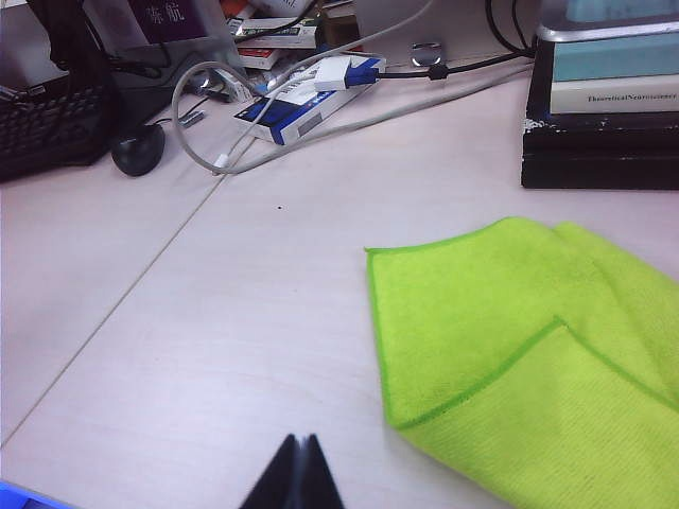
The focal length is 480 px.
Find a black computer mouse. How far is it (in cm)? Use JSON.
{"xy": [138, 148], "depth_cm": 59.8}
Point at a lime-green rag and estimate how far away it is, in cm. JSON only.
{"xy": [567, 312], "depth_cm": 29.9}
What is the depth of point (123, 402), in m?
0.345
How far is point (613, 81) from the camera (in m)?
0.370
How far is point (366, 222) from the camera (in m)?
0.432
